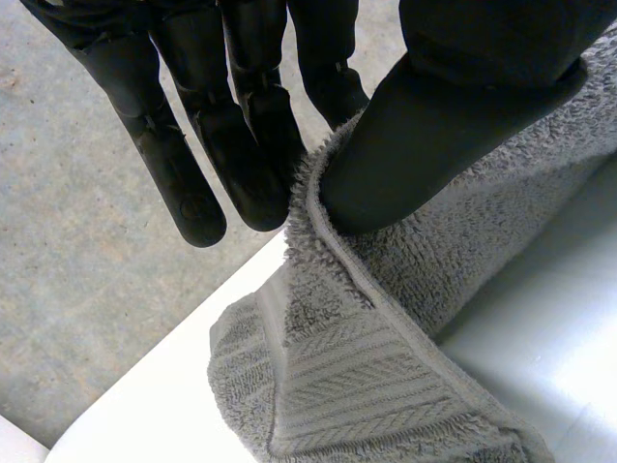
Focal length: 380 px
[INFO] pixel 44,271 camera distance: 53.9 centimetres
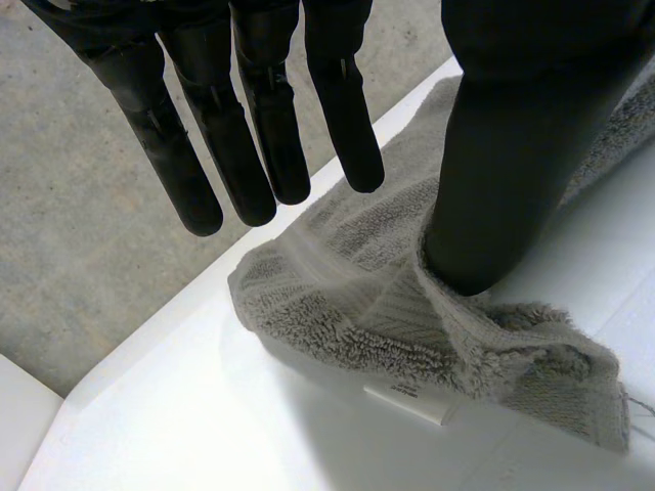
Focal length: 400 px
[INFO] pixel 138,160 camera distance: 56.3 centimetres
